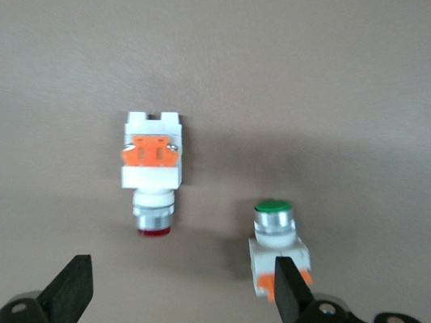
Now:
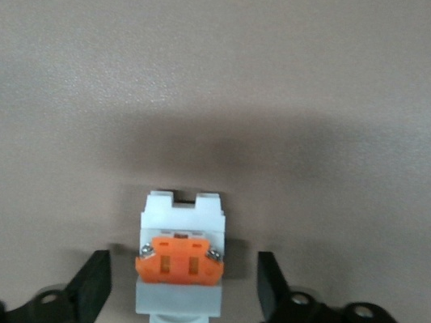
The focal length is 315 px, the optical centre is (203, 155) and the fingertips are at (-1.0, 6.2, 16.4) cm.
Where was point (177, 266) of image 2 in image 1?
[148, 155]
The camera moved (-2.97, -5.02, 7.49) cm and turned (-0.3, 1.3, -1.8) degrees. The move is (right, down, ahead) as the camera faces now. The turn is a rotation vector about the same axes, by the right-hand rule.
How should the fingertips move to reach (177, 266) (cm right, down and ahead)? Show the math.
Match in image 1: (148, 155)
Lens distortion: small
With the camera's turn undone = (148, 155) rotated by (0.3, -1.3, 1.8) degrees = (141, 151)
Parallax in y = 151 - 266 = -115 px
Pixels from centre = 151 - 155 = -4 px
Depth = (focal length * move down - pixels from centre * move ahead) / parallax = (315 * (-5.02) - (-4) * 7.49) / (-115) = (-1581.3 - (-29.96)) / (-115) = -1551.34 / (-115) = 13.5 cm
Right of the camera = (x - centre x) * depth / focal length = (177 - 203) * 13.5 / 315 = -1.1 cm
Down from the camera = (y - centre y) * depth / focal length = (266 - 155) * 13.5 / 315 = 4.8 cm
Offset = (right, down, depth) - fingertips = (-1.1, 4.8, 13.5) - (-1.0, 6.2, 16.4) = (-0.1, -1.4, -2.9) cm
Between the fingers? maybe
